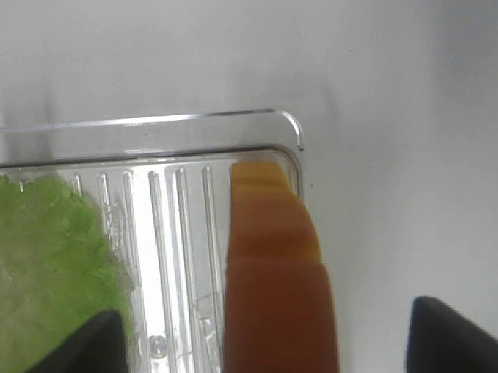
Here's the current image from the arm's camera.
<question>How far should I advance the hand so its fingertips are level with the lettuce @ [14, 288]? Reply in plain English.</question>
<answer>72 mm in the pointing direction.</answer>
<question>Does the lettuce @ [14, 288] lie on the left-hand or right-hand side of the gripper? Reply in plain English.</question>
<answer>My answer: left.</answer>
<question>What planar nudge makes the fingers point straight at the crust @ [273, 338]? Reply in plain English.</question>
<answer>It needs 2 mm to the right and 23 mm up.</answer>
